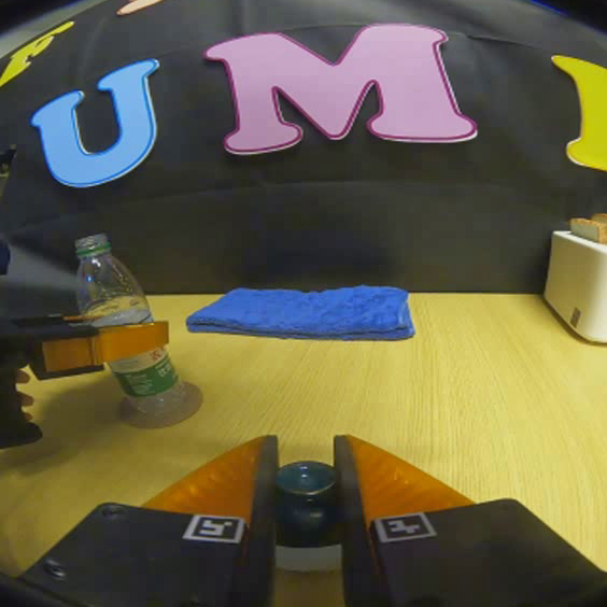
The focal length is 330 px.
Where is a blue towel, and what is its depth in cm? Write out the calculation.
Pixel: (361, 311)
Endpoints: (196, 313), (409, 313)
Apparent span = 409 − 196 = 213 px
Real span ≈ 33.3 cm
Distance from the camera = focal length × real span ÷ apparent span = 330 × 33.3 ÷ 213 = 51.6 cm
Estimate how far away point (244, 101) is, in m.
0.34
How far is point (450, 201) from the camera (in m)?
0.42
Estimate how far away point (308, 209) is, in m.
0.48
